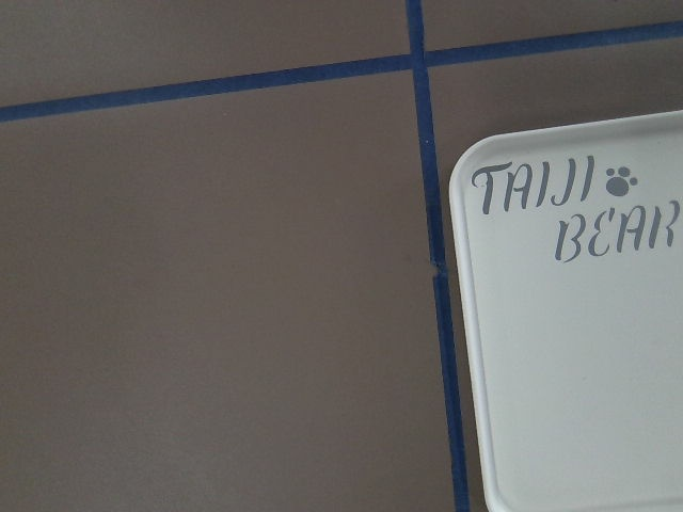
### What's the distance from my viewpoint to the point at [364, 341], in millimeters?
Around 336 mm

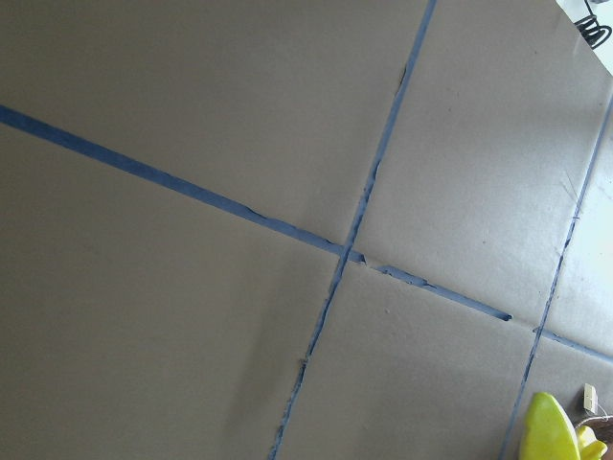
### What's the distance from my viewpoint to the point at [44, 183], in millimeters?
Around 281 mm

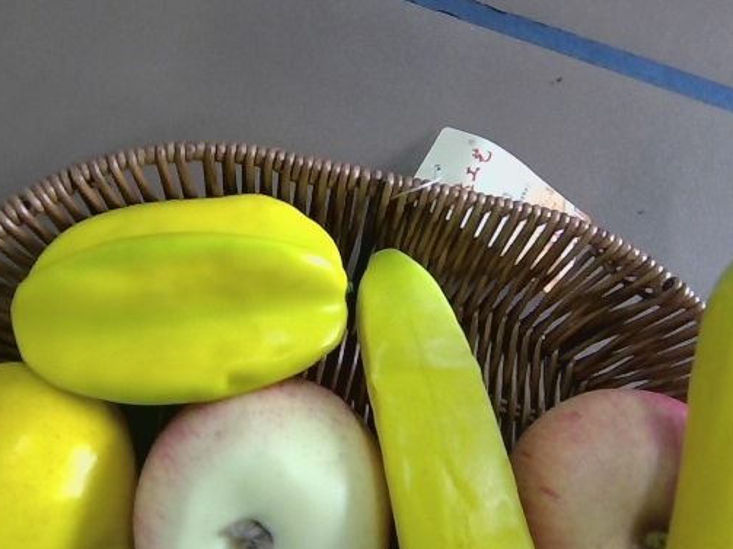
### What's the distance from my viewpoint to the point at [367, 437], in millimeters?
Around 202 mm

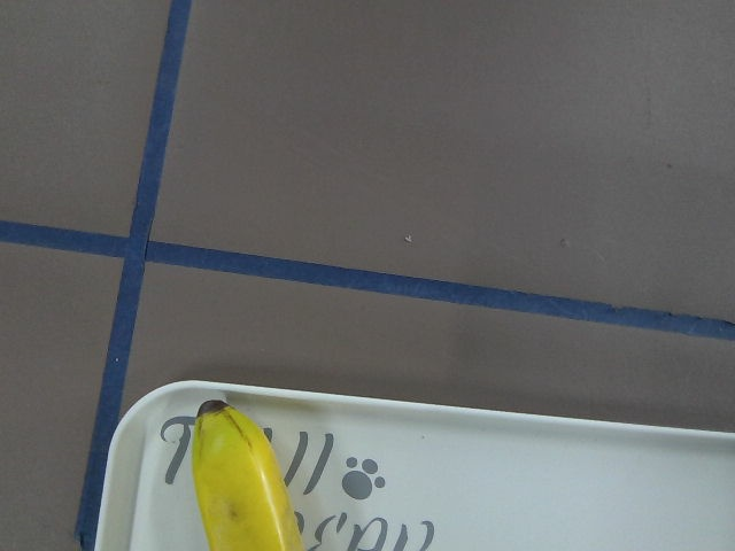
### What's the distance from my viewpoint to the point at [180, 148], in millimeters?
Around 259 mm

